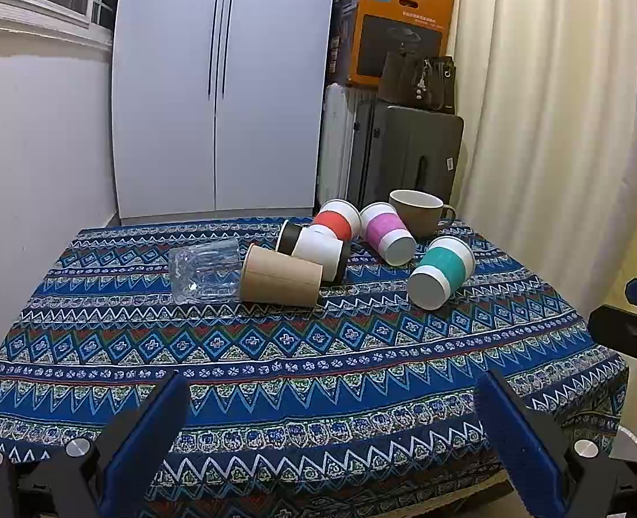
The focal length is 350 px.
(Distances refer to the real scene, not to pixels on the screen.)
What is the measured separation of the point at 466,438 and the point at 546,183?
3.141 ft

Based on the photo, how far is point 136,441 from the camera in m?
0.072

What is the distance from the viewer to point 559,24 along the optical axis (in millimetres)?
696

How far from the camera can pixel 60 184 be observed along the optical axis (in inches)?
37.15

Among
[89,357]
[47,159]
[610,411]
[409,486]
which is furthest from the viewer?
[47,159]

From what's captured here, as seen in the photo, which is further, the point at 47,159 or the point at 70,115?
the point at 70,115

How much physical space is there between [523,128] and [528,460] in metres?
1.198

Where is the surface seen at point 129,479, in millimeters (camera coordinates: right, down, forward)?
(-47, 53, 65)

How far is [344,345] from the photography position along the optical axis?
1.186 feet

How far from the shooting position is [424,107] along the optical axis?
117.6cm

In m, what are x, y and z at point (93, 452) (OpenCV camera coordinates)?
(-0.054, 0.045, 0.062)

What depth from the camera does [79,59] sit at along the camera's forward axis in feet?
3.027

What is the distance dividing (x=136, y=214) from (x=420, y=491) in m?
1.692

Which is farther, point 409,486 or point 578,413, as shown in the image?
point 578,413

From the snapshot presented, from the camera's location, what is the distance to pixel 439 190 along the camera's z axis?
1.343 m

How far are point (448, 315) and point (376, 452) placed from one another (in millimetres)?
226

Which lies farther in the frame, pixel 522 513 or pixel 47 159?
pixel 47 159

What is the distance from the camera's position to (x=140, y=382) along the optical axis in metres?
0.285

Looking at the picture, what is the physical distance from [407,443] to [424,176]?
3.906 feet

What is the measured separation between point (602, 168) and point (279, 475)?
985 millimetres

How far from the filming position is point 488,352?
1.176 feet

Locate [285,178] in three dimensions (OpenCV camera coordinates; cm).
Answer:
(-15.9, -39.2, 168.6)

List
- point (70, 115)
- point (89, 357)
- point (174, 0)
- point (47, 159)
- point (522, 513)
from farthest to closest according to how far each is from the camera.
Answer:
point (174, 0) > point (70, 115) > point (47, 159) > point (522, 513) > point (89, 357)
